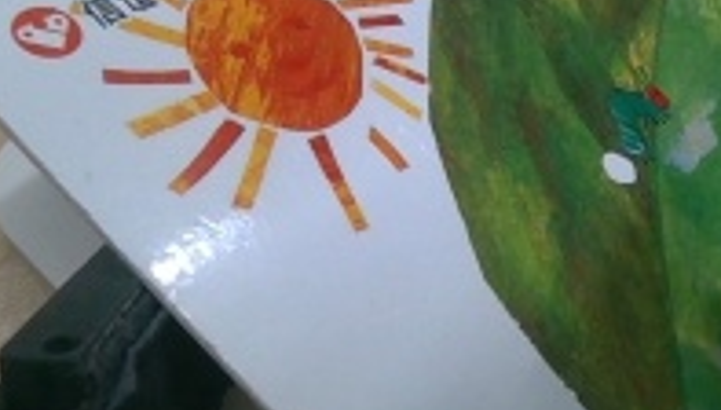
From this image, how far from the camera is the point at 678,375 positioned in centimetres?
10.3

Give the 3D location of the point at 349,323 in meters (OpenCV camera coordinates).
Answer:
(-0.001, 0.012, 0.078)

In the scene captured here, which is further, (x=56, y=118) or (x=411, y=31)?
(x=411, y=31)

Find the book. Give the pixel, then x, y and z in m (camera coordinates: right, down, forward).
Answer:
[514,184], at (0.021, -0.003, 0.108)

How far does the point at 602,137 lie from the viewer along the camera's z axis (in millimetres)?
116

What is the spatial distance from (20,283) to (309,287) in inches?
2.17

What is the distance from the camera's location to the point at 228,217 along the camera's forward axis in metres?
0.08

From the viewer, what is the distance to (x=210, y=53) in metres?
0.09

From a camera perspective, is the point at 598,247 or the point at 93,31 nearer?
the point at 93,31

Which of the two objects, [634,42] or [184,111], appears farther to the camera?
[634,42]

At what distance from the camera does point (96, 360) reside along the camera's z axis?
0.07 metres

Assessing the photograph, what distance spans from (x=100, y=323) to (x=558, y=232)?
6.2 cm

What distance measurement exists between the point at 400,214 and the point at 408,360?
0.052ft

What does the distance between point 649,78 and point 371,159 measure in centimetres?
5.5

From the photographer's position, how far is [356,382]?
0.249 feet

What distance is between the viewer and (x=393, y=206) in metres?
0.09

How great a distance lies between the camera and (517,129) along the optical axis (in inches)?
4.40

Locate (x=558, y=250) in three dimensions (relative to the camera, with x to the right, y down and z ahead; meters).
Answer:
(0.027, 0.006, 0.105)
